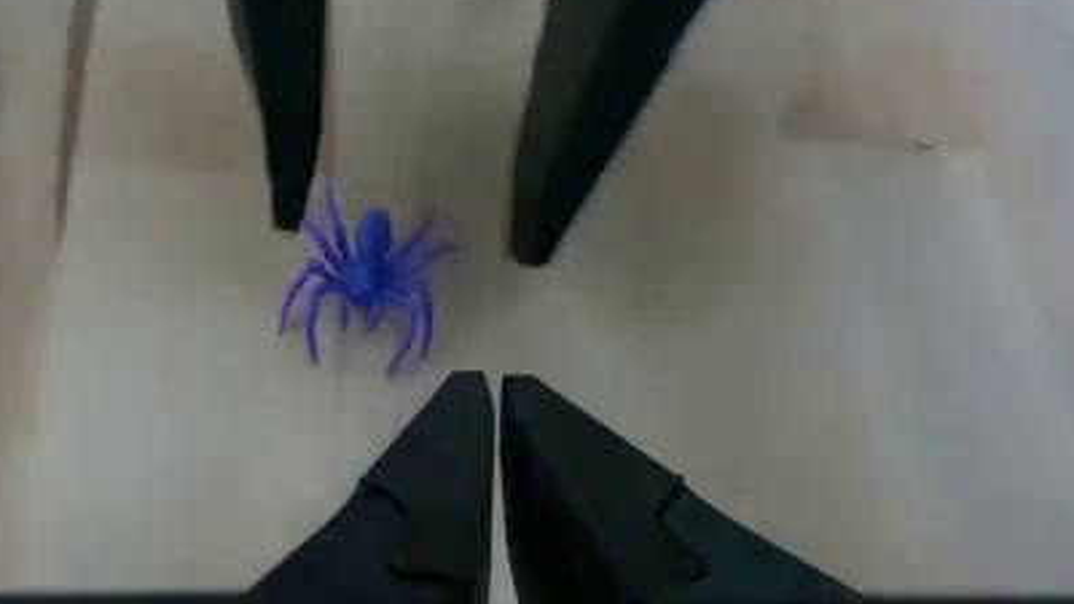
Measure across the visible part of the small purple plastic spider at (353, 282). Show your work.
Physical span ≈ 2.2 cm
Edges: (303, 268), (432, 305)
Apparent span = √((432 − 303)² + (305 − 268)²) = 134 px
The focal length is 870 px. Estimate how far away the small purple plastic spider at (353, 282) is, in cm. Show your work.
Distance from the camera = focal length × physical span ÷ apparent span = 870 × 2.2 ÷ 134 = 14.3 cm
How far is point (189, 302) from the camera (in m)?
0.137
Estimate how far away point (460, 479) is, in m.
0.075
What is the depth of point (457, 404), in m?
0.095
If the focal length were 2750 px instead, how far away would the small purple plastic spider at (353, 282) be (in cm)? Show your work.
Distance from the camera = focal length × physical span ÷ apparent span = 2750 × 2.2 ÷ 134 = 45.1 cm
